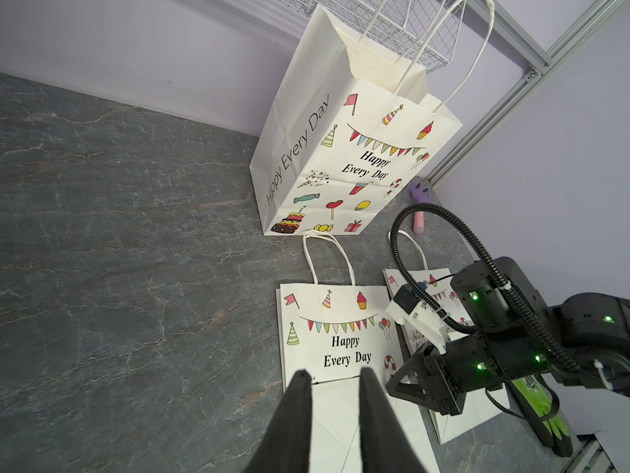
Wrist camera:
Which is farther out, the surface at x=75, y=432 or the surface at x=357, y=433?
The surface at x=357, y=433, it's more distant.
Which is farther out, the surface at x=625, y=288 or the surface at x=290, y=288?
The surface at x=625, y=288, it's more distant.
depth from camera for the surface at x=629, y=294
(Unit: mm)
Close to 495 mm.
distance the surface at x=75, y=432 and the surface at x=255, y=215
(Unit: mm)
It's about 311 mm.
Where along the depth axis is the surface at x=255, y=215, counting from the camera (mm)?
Roughly 461 mm from the viewpoint.
